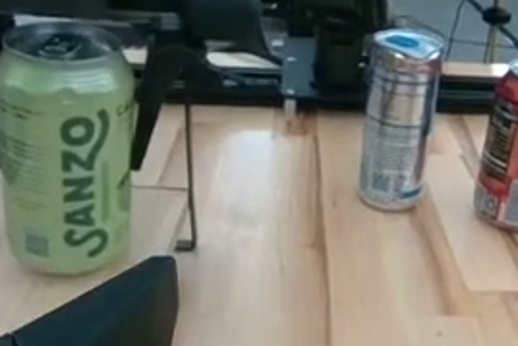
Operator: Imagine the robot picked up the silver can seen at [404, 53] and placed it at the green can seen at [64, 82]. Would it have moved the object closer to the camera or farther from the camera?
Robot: Closer
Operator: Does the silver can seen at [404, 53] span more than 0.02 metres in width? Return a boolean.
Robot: True
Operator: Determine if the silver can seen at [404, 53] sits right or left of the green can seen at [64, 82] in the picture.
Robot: Right
